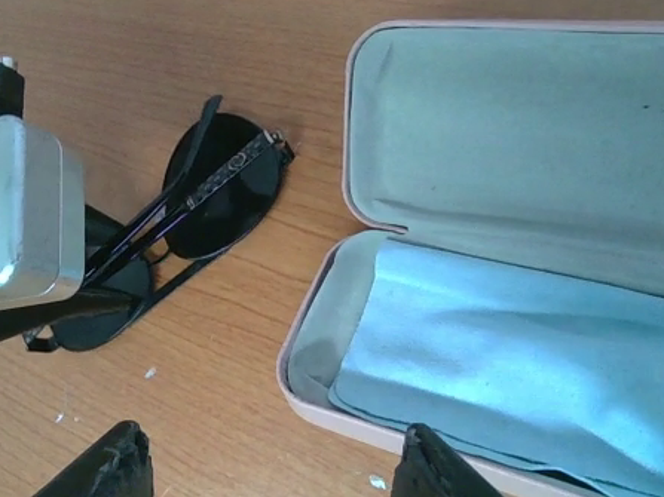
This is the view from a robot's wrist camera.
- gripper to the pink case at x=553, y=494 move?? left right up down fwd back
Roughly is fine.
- right: 0.07m, down: 0.05m and forward: 0.03m
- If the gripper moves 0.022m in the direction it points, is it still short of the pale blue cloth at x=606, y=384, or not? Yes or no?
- yes
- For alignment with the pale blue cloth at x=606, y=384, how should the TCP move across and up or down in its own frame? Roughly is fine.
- right: 0.09m and down: 0.03m
